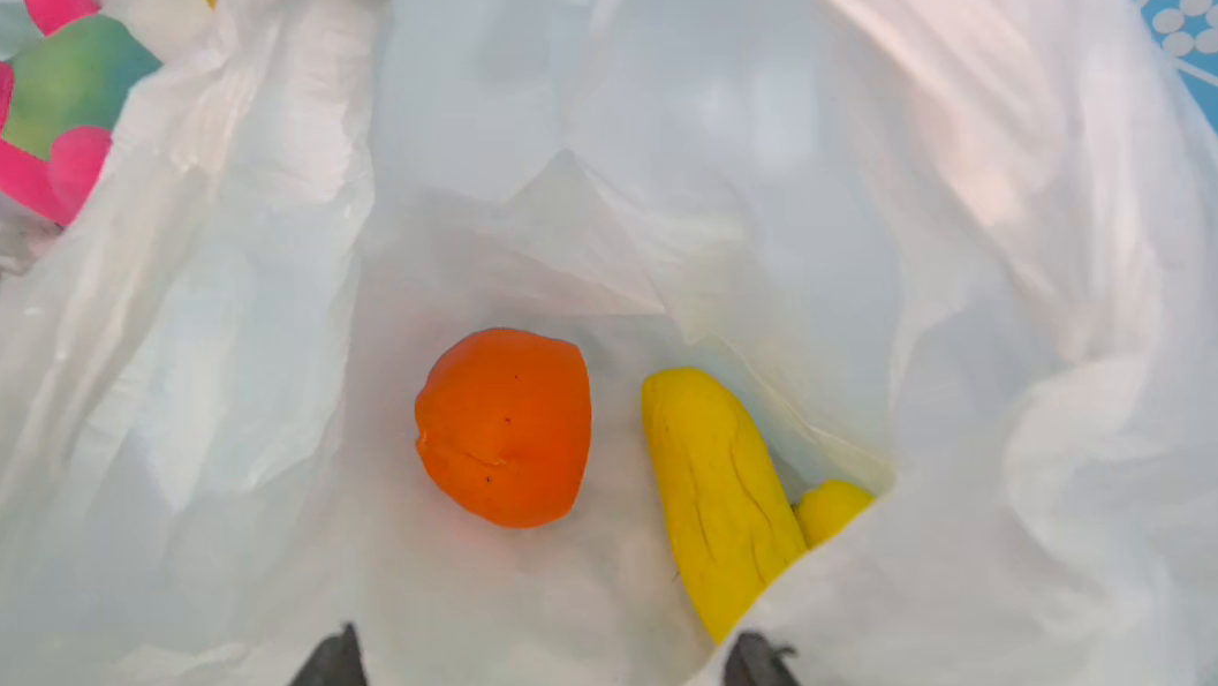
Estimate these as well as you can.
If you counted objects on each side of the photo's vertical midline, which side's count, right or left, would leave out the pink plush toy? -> right
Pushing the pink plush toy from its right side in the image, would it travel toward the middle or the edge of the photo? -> the edge
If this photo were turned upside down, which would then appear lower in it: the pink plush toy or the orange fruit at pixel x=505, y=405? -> the pink plush toy
